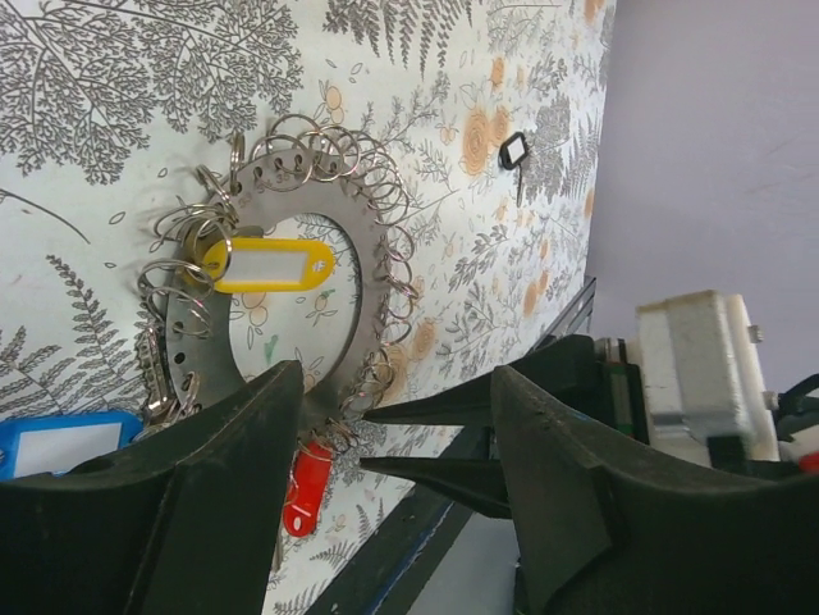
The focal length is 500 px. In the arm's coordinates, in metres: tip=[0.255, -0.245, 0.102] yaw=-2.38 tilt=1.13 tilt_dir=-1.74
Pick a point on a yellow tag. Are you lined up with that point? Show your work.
Yellow tag: at (265, 265)
Spot straight below the gripper: (214, 327)
Gap right in the image ≈ 0.009 m
Gap up in the image ≈ 0.024 m
Image right, in the arm's axes = (cos(yaw), sin(yaw)) = (cos(-2.38), sin(-2.38)) = (-0.724, -0.690)
Image up, in the arm's axes = (-sin(yaw), cos(yaw)) = (0.690, -0.724)
Move = gap right × image right + gap up × image up = 0.009 × (-0.724, -0.690) + 0.024 × (0.690, -0.724) = (0.010, -0.024) m
New position = tip + move = (0.255, -0.245) + (0.010, -0.024) = (0.265, -0.269) m
Distance to move = √(0.010² + (-0.024)²) = 0.026 m
Lined up (within 0.02 m)? 0.026 ≥ 0.02, so no
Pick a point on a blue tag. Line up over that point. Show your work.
Blue tag: at (41, 445)
Spot straight below the gripper: (214, 327)
Gap right in the image ≈ -0.061 m
Gap up in the image ≈ -0.021 m
Image right, in the arm's axes = (cos(yaw), sin(yaw)) = (cos(-2.38), sin(-2.38)) = (-0.724, -0.690)
Image up, in the arm's axes = (-sin(yaw), cos(yaw)) = (0.690, -0.724)
Move = gap right × image right + gap up × image up = -0.061 × (-0.724, -0.690) + (-0.021) × (0.690, -0.724) = (0.030, 0.057) m
New position = tip + move = (0.255, -0.245) + (0.030, 0.057) = (0.285, -0.188) m
Distance to move = √(0.030² + 0.057²) = 0.064 m
Lined up before the move (within 0.02 m)? 0.064 ≥ 0.02, so no
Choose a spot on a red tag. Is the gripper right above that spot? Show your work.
Red tag: at (311, 470)
Spot straight below the gripper: (214, 327)
Gap right in the image ≈ 0.044 m
Gap up in the image ≈ -0.087 m
Image right, in the arm's axes = (cos(yaw), sin(yaw)) = (cos(-2.38), sin(-2.38)) = (-0.724, -0.690)
Image up, in the arm's axes = (-sin(yaw), cos(yaw)) = (0.690, -0.724)
Move = gap right × image right + gap up × image up = 0.044 × (-0.724, -0.690) + (-0.087) × (0.690, -0.724) = (-0.092, 0.033) m
New position = tip + move = (0.255, -0.245) + (-0.092, 0.033) = (0.163, -0.212) m
Distance to move = √((-0.092)² + 0.033²) = 0.098 m
Lined up (within 0.02 m)? 0.098 ≥ 0.02, so no
